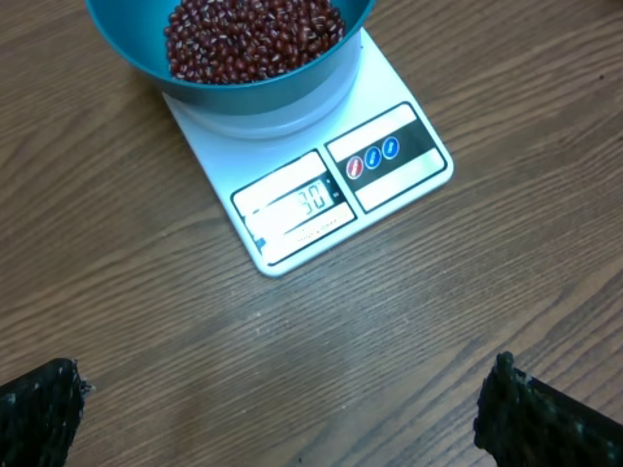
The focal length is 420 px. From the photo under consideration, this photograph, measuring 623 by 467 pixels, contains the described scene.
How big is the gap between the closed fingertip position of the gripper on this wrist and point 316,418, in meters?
0.191

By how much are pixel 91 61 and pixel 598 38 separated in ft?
1.309

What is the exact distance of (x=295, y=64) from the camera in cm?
26.6

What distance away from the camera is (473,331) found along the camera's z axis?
28.2 centimetres

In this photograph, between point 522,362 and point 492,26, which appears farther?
point 492,26

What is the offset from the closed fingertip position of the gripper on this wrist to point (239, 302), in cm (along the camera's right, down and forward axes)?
(-4.3, 1.3, 18.8)

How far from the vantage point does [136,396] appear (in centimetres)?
26.7

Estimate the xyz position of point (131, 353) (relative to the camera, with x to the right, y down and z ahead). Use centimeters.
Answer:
(-12.0, 8.0, 27.3)

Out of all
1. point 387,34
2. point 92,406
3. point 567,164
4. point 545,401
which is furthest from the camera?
point 387,34

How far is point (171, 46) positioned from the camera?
0.278 metres

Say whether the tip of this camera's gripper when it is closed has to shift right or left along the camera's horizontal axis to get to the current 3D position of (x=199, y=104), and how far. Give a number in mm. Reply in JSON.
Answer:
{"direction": "left", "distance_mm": 59}

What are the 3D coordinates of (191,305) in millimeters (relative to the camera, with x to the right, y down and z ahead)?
(-82, 49, 282)

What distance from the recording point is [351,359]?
0.905 ft

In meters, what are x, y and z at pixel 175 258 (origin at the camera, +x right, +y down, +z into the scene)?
(-0.095, 0.018, 0.289)

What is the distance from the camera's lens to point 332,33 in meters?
0.272

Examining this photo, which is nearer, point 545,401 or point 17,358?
point 545,401

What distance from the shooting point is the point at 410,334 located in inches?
11.04

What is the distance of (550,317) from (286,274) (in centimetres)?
17.7

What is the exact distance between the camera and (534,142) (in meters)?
0.315

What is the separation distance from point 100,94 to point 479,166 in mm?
292

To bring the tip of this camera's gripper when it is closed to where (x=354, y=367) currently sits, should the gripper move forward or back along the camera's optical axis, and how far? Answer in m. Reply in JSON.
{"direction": "forward", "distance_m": 0.180}

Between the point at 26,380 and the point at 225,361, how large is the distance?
0.206m

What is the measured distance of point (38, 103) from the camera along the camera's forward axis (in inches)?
12.49

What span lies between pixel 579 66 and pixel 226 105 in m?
0.274

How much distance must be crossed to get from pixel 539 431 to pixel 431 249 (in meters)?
0.222

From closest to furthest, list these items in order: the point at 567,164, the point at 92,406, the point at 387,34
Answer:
the point at 92,406
the point at 567,164
the point at 387,34
